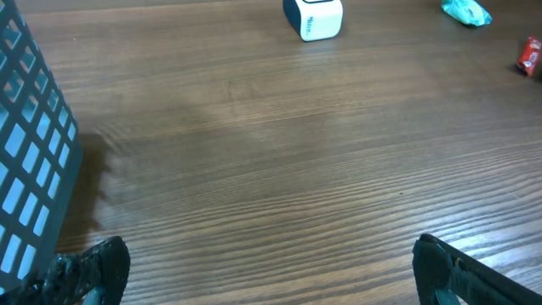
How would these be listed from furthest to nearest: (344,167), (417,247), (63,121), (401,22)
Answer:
(401,22)
(344,167)
(63,121)
(417,247)

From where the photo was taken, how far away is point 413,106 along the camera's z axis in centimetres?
44.1

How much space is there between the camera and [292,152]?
37.0cm

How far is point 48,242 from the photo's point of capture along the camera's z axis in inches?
9.95

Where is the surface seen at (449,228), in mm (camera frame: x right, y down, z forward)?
(207, 88, 316)

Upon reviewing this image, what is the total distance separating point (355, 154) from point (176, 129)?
24.7 centimetres

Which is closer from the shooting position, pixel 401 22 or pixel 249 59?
pixel 249 59

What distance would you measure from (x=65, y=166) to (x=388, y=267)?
0.355m

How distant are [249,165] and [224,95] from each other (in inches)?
5.40

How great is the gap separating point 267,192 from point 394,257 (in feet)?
0.509

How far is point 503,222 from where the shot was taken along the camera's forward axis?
325 mm

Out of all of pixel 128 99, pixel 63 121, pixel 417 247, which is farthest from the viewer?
pixel 128 99

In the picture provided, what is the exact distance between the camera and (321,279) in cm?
27.5

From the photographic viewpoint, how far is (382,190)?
0.343 meters

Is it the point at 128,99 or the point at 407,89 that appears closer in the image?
the point at 128,99

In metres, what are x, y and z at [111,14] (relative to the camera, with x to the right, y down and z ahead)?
(-0.322, -0.280, 0.555)

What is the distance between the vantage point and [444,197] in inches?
13.46

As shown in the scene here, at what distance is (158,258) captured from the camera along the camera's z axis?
27.8 cm

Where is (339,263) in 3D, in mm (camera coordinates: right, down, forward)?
(71, 115, 285)

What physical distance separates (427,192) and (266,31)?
1.348 ft

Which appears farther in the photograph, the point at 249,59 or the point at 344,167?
the point at 249,59

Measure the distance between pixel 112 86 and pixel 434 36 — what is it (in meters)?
0.631

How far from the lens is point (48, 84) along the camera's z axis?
0.261m
